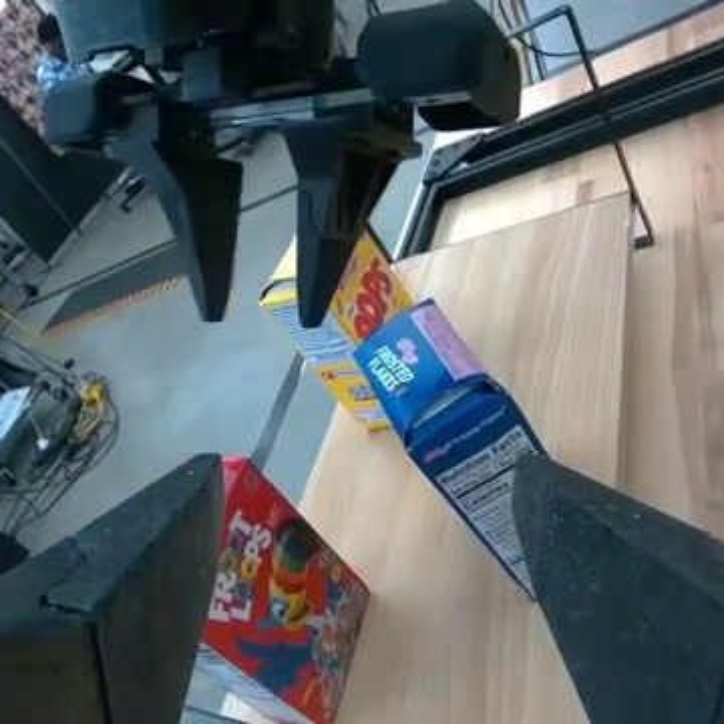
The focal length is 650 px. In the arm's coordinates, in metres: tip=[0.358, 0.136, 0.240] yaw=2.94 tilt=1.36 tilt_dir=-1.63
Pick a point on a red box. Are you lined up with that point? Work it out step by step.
Red box: at (290, 594)
Where the gripper would land, going straight down: below the image
Offset right in the image ≈ -0.112 m
Offset up in the image ≈ 0.105 m
Image right, in the arm's axes = (cos(yaw), sin(yaw)) = (cos(2.94), sin(2.94)) = (-0.980, 0.200)
Image up, in the arm's axes = (-sin(yaw), cos(yaw)) = (-0.200, -0.980)
Move = offset right * image right + offset up * image up = -0.112 * (-0.980, 0.200) + 0.105 * (-0.200, -0.980) = (0.089, -0.125) m
Goal = tip + move = (0.358, 0.136) + (0.089, -0.125) = (0.447, 0.011) m
Distance to move = sqrt(0.089^2 + (-0.125)^2) = 0.153 m
Lined up (within 0.02 m)? 0.153 >= 0.02, so no
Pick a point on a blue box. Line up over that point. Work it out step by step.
Blue box: at (459, 423)
Where the gripper would land, going straight down: below the image
Offset right in the image ≈ -0.003 m
Offset up in the image ≈ 0.096 m
Image right, in the arm's axes = (cos(yaw), sin(yaw)) = (cos(2.94), sin(2.94)) = (-0.980, 0.200)
Image up, in the arm's axes = (-sin(yaw), cos(yaw)) = (-0.200, -0.980)
Move = offset right * image right + offset up * image up = -0.003 * (-0.980, 0.200) + 0.096 * (-0.200, -0.980) = (-0.016, -0.095) m
Goal = tip + move = (0.358, 0.136) + (-0.016, -0.095) = (0.342, 0.041) m
Distance to move = sqrt((-0.016)^2 + (-0.095)^2) = 0.096 m
Lined up to begin with (within 0.02 m)? 0.096 >= 0.02, so no
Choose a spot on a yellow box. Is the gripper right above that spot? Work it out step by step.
Yellow box: at (371, 298)
Where the gripper would land, going straight down: below the image
Offset right in the image ≈ -0.040 m
Offset up in the image ≈ 0.265 m
Image right, in the arm's axes = (cos(yaw), sin(yaw)) = (cos(2.94), sin(2.94)) = (-0.980, 0.200)
Image up, in the arm's axes = (-sin(yaw), cos(yaw)) = (-0.200, -0.980)
Move = offset right * image right + offset up * image up = -0.040 * (-0.980, 0.200) + 0.265 * (-0.200, -0.980) = (-0.014, -0.268) m
Goal = tip + move = (0.358, 0.136) + (-0.014, -0.268) = (0.344, -0.132) m
Distance to move = sqrt((-0.014)^2 + (-0.268)^2) = 0.268 m
Lined up (within 0.02 m)? 0.268 >= 0.02, so no
